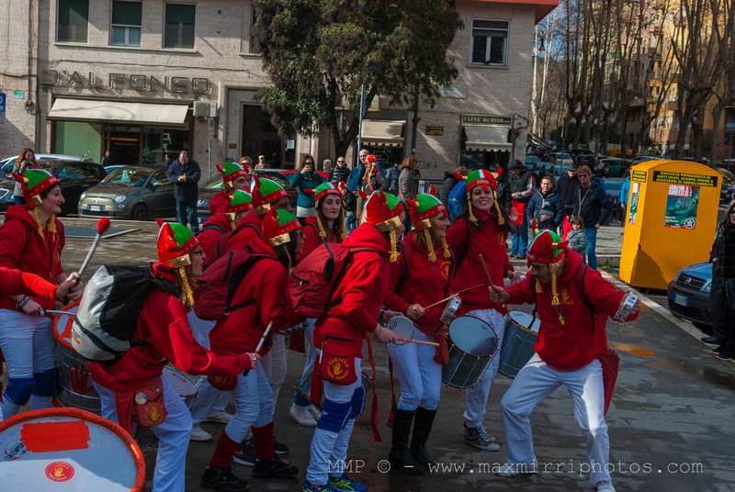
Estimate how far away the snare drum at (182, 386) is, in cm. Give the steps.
Endpoints: (167, 365), (194, 399)
Real span ≈ 27.4 cm
Apparent span = √((194 − 167)² + (399 − 365)²) = 43 px
Focal length ≈ 770 px
Distance from the camera = focal length × real span / apparent span = 770 × 27.4 / 43 = 490.7 cm
